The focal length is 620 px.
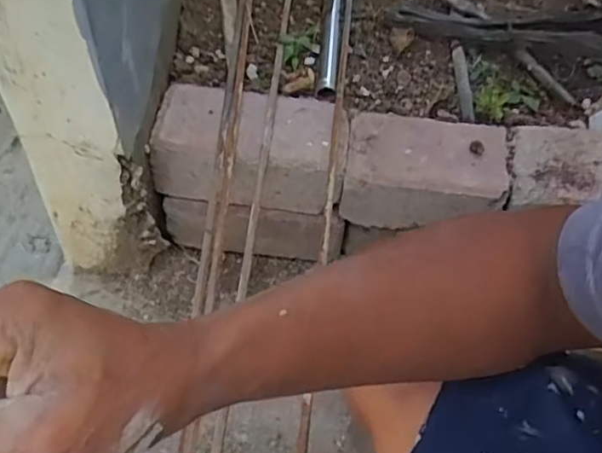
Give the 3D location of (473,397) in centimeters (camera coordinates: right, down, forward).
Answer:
(10.2, 10.1, 36.8)

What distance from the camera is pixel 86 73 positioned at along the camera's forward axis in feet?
1.586

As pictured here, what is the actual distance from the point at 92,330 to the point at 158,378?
1.27 inches

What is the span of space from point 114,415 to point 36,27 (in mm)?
336

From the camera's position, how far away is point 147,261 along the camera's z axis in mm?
729

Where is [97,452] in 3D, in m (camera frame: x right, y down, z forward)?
(-0.076, 0.084, 0.230)

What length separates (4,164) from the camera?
0.856 meters

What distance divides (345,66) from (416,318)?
0.475m

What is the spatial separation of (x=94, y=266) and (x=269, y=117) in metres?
0.273

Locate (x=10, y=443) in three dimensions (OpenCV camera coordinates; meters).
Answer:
(-0.102, 0.076, 0.218)

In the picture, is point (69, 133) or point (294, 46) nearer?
point (69, 133)

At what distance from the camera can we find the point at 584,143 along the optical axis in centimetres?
67.3

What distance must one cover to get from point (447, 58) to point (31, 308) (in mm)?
642

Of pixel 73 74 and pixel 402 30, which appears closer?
pixel 73 74

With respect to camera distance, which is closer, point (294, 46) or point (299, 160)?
point (299, 160)

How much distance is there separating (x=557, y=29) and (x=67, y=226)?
2.017 feet

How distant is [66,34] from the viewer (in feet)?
1.490

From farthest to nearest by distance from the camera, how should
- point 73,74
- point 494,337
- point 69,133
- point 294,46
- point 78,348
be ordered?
1. point 294,46
2. point 69,133
3. point 73,74
4. point 494,337
5. point 78,348

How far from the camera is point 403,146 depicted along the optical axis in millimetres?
660

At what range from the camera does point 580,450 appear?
0.358 meters

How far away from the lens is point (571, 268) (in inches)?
13.07

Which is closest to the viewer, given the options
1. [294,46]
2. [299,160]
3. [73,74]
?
[73,74]

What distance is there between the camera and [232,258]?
0.752 m
